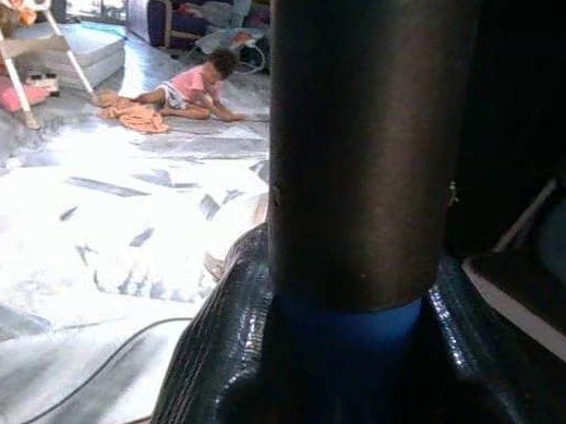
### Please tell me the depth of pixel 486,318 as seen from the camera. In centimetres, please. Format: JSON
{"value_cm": 6.1}

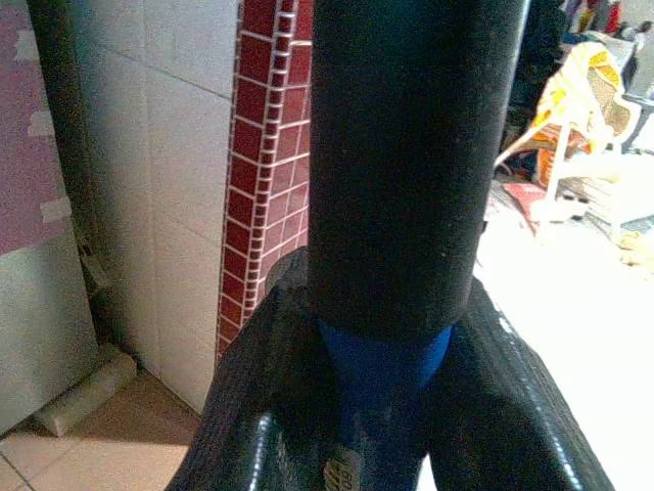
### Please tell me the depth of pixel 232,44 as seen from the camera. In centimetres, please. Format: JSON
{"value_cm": 48.9}

